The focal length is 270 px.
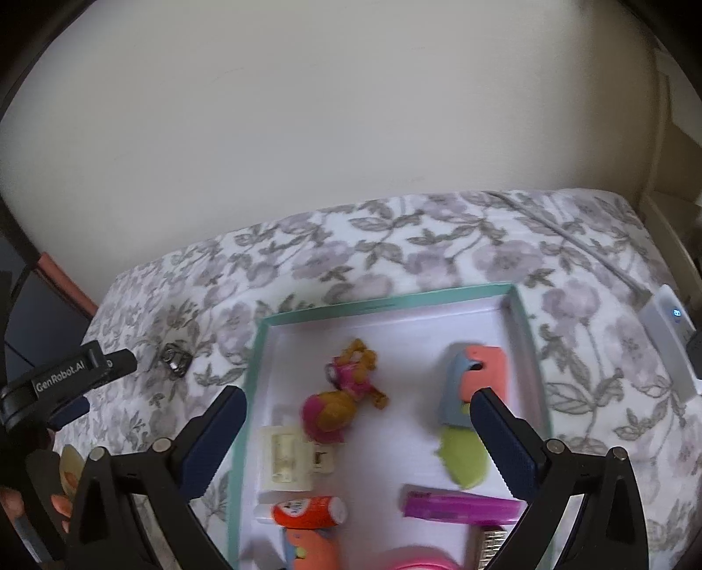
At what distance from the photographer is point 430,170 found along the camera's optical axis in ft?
1.06

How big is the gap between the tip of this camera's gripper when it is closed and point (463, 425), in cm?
6.7

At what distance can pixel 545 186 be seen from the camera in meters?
0.29

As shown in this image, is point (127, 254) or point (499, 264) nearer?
point (499, 264)

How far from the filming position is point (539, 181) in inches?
11.48

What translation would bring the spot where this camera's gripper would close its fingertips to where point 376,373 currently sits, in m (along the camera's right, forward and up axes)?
(0.015, 0.085, -0.015)

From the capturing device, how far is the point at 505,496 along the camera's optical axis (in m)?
0.13

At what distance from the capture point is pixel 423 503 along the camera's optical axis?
0.452 feet

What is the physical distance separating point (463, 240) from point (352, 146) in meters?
0.19

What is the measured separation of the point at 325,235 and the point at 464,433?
28.4cm

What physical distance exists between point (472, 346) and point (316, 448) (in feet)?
0.44

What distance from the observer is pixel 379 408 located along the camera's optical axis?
18.8cm

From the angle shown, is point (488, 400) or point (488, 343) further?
point (488, 343)

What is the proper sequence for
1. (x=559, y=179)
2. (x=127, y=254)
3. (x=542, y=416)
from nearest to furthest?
(x=542, y=416) → (x=559, y=179) → (x=127, y=254)

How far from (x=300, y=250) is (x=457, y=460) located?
0.29 metres

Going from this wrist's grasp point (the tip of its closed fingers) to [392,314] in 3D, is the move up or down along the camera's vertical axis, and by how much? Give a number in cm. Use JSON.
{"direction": "up", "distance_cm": 3.2}

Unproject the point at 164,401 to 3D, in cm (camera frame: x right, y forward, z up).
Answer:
(-24.7, 26.9, -11.9)

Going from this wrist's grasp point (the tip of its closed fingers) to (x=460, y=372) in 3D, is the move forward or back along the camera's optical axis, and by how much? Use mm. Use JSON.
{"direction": "forward", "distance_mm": 38}

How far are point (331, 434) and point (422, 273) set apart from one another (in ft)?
0.56

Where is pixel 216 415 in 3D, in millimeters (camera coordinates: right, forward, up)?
(-48, 78, -36)

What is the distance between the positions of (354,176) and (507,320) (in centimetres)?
27.9

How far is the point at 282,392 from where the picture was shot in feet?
0.75

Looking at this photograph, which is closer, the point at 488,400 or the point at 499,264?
the point at 488,400

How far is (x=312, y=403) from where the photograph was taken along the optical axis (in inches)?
6.91

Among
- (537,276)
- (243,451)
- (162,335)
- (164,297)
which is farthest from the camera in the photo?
(164,297)

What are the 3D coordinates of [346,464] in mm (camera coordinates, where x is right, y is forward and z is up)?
(-7, 178, -116)

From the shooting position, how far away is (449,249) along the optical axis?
0.27m
